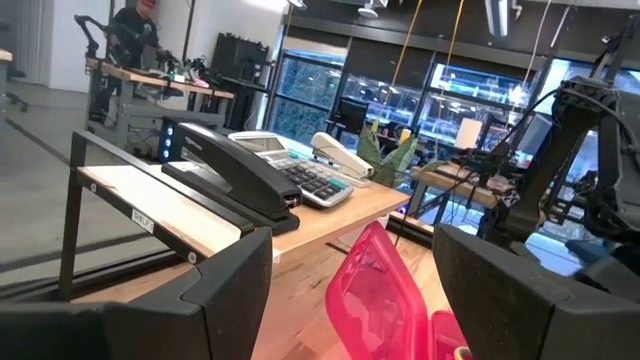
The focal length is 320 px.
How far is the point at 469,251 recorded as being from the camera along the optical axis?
8.4 cm

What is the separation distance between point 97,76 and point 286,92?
210.3 cm

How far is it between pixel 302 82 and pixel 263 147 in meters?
3.967

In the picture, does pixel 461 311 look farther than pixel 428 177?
No

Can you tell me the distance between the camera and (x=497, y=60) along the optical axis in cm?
347.0

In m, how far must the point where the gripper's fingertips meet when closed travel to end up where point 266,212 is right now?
0.177

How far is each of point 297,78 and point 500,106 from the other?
242.1 centimetres

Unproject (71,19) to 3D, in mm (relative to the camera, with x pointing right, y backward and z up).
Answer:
(-2631, -3345, 1708)

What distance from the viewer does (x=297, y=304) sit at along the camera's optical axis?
42.9 cm

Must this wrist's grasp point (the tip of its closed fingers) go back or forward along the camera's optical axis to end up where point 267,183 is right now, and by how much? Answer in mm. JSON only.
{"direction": "forward", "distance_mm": 166}

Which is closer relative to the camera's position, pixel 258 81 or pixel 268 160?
pixel 268 160

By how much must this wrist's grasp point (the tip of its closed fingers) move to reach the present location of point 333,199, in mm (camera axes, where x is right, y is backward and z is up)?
(1, -261, 0)

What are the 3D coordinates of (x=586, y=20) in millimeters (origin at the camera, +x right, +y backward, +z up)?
(2647, -3226, 1636)

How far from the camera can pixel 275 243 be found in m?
0.258

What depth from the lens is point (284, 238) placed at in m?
0.270

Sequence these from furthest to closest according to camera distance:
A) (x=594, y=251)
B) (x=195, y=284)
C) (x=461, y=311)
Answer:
(x=594, y=251) > (x=461, y=311) > (x=195, y=284)

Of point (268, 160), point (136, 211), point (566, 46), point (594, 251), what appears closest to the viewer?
point (136, 211)

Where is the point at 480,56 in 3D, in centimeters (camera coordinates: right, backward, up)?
(172.0, -352.0, 138.6)

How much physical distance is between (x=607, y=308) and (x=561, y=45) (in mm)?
4291

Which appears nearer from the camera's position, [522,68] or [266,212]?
[266,212]

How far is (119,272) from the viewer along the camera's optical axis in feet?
1.215

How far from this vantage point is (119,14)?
2759 millimetres

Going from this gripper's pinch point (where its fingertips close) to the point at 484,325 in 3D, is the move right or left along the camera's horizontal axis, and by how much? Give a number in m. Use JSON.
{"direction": "right", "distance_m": 0.029}

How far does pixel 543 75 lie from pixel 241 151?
159.44 inches

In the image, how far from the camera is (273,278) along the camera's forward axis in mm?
469

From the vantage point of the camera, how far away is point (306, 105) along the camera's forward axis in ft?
13.710

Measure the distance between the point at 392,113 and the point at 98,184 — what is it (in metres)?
3.774
